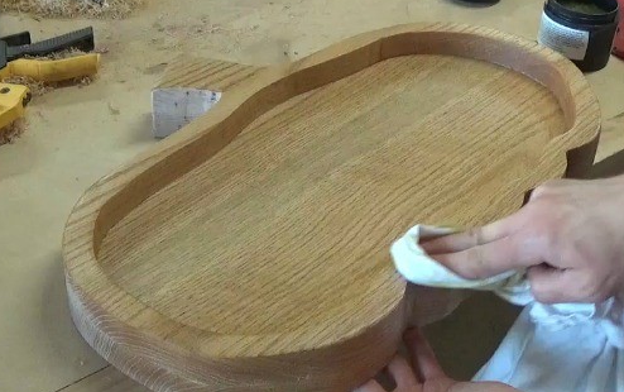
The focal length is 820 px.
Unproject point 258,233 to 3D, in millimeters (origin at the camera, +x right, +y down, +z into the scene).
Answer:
(-43, 29, 650)

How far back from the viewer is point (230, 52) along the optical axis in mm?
933

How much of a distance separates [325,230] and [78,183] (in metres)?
0.24

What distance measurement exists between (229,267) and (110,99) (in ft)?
1.02

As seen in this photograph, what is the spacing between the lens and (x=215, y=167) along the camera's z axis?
712 millimetres

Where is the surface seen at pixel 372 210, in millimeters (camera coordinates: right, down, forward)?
(50, 12, 679)

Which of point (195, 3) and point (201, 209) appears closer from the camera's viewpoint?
point (201, 209)

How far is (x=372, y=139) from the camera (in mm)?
753

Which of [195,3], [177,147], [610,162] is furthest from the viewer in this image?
[195,3]

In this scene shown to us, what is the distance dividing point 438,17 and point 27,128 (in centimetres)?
52

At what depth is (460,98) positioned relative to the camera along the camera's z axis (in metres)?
0.81

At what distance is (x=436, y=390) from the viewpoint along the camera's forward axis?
0.61 metres

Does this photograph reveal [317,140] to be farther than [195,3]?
No

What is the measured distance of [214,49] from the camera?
3.07 ft

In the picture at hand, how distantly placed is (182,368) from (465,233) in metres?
0.24

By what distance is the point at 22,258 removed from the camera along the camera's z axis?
0.66 m

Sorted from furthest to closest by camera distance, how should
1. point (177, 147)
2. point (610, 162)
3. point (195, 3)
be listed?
1. point (195, 3)
2. point (610, 162)
3. point (177, 147)

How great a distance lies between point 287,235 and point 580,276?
225mm

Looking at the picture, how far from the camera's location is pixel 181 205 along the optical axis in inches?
26.4

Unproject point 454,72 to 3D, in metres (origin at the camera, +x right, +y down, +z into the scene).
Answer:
(0.15, -0.13, 0.84)

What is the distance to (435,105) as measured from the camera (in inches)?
31.4
